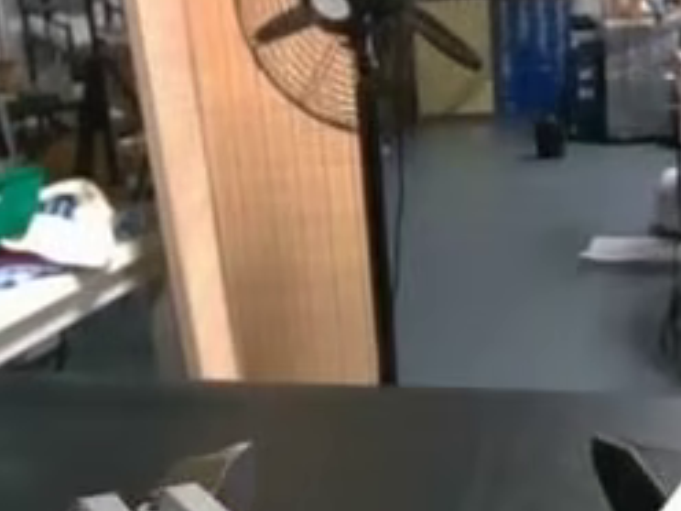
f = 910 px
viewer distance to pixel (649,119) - 5.8 m
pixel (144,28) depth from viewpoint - 1.1 m
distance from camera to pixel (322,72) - 1.8 m
